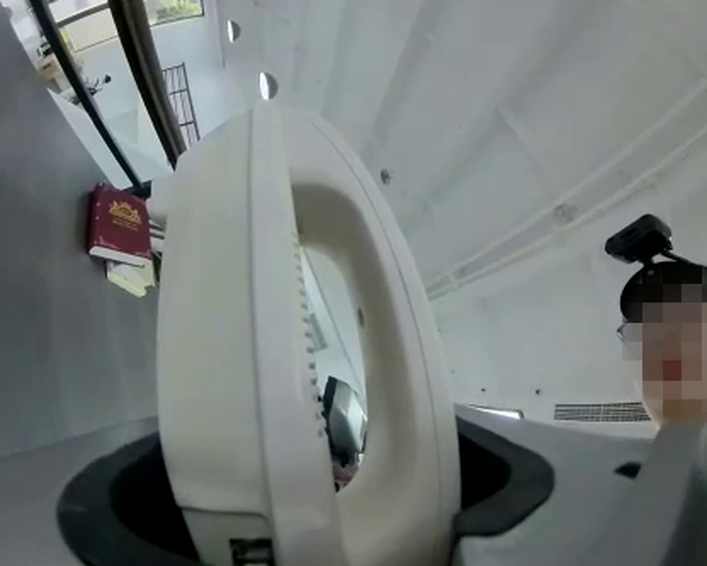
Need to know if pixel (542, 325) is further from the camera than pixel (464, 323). no
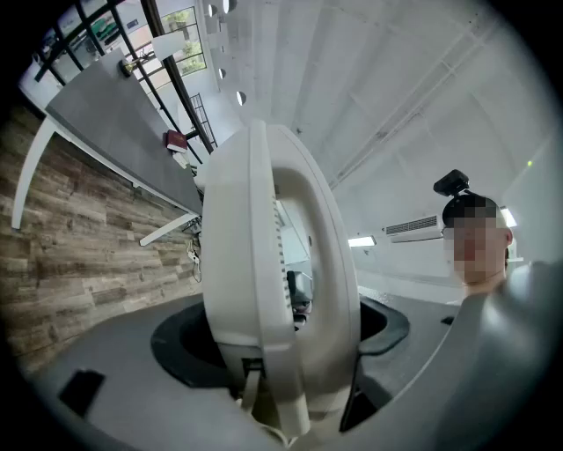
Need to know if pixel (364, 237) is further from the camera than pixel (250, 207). yes
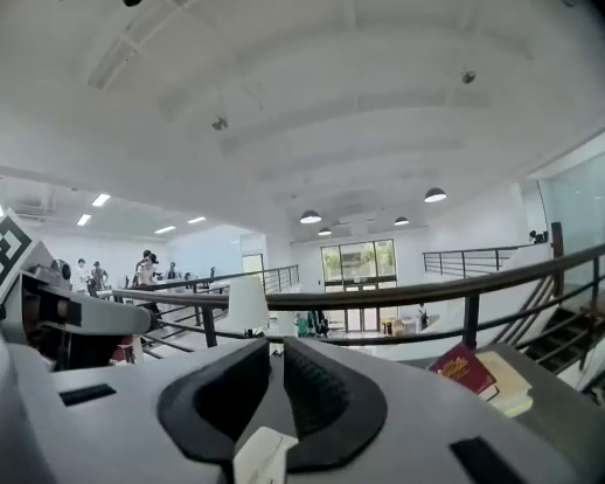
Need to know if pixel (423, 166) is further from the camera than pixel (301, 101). yes
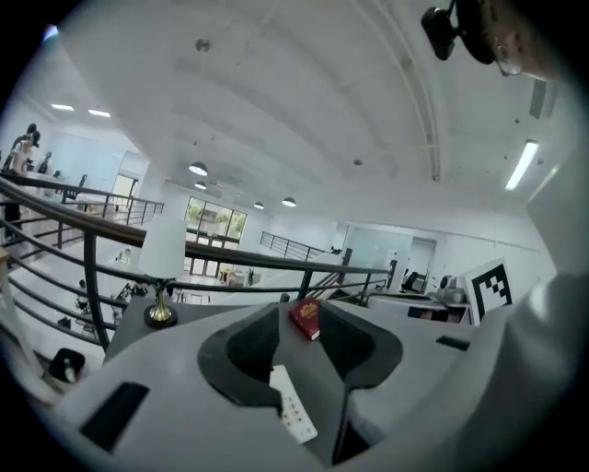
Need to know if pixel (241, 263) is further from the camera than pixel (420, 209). no
